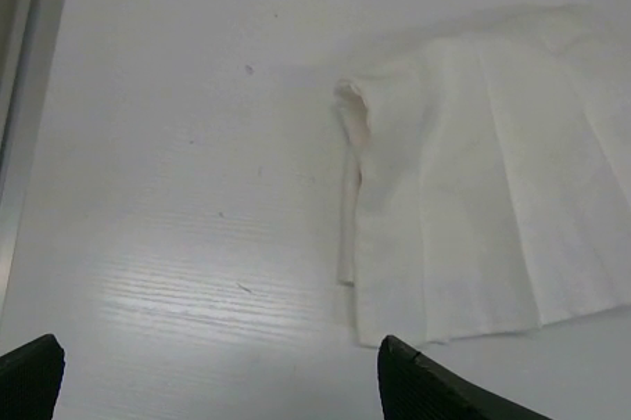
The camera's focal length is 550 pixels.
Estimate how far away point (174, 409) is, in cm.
39.1
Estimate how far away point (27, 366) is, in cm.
12.3
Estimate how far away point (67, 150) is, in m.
0.416
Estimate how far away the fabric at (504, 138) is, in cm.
42.1
